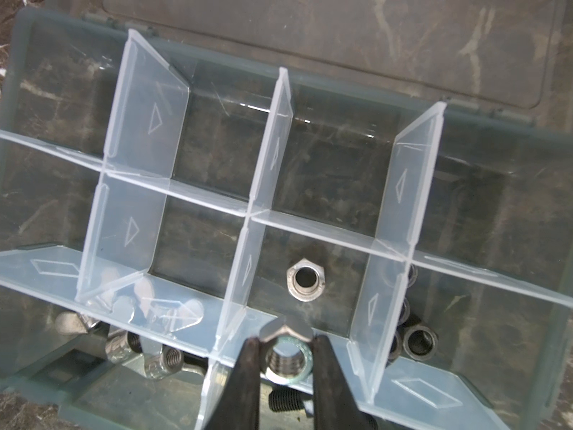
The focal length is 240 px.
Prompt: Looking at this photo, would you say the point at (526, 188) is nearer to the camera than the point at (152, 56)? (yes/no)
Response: no

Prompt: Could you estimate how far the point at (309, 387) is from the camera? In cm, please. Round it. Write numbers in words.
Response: eleven centimetres

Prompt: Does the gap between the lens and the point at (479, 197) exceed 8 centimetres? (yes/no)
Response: yes

